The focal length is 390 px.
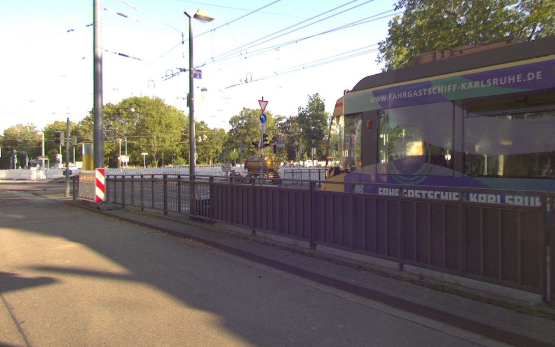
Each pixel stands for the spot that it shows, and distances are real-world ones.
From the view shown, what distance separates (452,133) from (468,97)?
0.62 metres

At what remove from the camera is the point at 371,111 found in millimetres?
7870

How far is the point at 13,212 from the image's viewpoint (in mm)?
12512

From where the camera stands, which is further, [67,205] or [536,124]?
[67,205]

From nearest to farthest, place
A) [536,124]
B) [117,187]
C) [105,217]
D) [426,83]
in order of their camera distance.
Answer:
1. [536,124]
2. [426,83]
3. [105,217]
4. [117,187]

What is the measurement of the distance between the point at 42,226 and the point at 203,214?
4165 millimetres

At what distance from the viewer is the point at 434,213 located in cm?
406

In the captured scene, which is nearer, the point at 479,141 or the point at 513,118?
the point at 513,118

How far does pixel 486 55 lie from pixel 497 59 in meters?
0.25

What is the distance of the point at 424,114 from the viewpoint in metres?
7.01

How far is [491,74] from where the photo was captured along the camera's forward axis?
6087 millimetres

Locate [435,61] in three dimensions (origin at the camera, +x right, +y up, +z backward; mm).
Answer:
(2857, 1972, -7008)

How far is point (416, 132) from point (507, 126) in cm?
153

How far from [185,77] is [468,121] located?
227 inches

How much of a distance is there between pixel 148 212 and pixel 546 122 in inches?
339

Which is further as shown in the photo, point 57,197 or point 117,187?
point 57,197

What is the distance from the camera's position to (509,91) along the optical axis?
19.2 feet

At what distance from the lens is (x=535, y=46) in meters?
5.77

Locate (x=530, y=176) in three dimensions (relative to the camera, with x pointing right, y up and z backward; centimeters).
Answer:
(370, -5, -573)

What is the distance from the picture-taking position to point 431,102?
6.94 m

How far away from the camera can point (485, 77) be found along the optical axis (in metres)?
6.14

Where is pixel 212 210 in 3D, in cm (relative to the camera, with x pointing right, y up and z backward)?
(-123, -68, -754)

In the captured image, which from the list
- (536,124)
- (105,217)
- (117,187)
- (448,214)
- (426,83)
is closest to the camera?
(448,214)
